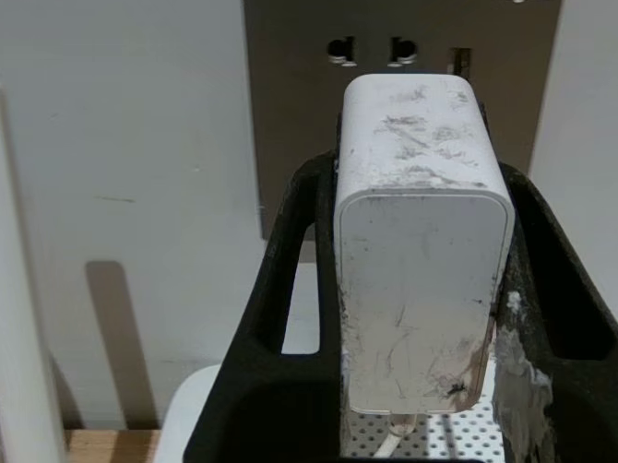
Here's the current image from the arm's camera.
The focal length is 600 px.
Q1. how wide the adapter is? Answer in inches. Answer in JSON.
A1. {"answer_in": 1.1}

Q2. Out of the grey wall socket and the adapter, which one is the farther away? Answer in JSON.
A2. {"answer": "grey wall socket"}

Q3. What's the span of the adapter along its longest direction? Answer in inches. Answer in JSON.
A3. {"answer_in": 2.7}

